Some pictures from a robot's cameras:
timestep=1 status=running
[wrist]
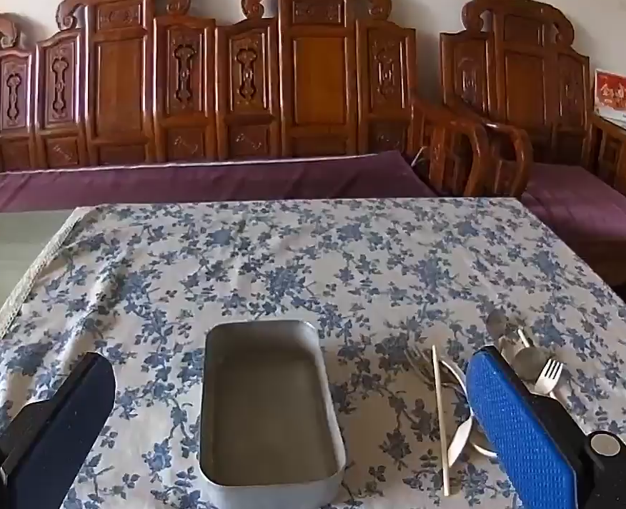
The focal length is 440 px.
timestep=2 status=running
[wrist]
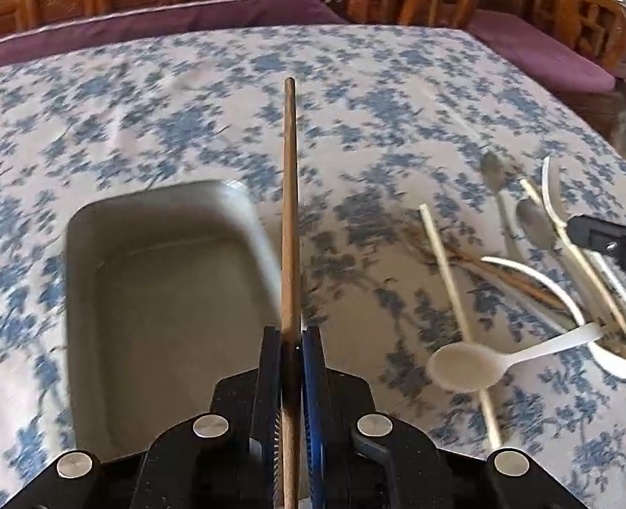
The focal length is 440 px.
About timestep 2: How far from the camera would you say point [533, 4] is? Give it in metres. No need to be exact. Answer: 1.3 metres.
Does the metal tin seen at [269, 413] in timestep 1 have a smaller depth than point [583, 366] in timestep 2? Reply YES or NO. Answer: NO.
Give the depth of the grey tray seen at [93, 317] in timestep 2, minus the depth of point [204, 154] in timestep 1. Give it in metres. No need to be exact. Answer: -1.2 metres.
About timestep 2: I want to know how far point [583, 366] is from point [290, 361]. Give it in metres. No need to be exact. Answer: 0.3 metres.
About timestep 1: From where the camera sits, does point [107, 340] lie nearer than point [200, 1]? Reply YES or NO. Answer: YES.
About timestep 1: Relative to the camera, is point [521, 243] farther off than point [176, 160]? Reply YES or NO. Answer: NO.
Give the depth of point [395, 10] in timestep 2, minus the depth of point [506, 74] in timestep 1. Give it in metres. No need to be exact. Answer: -0.6 metres.
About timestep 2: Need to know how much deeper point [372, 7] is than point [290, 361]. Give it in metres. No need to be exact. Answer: 0.8 metres.
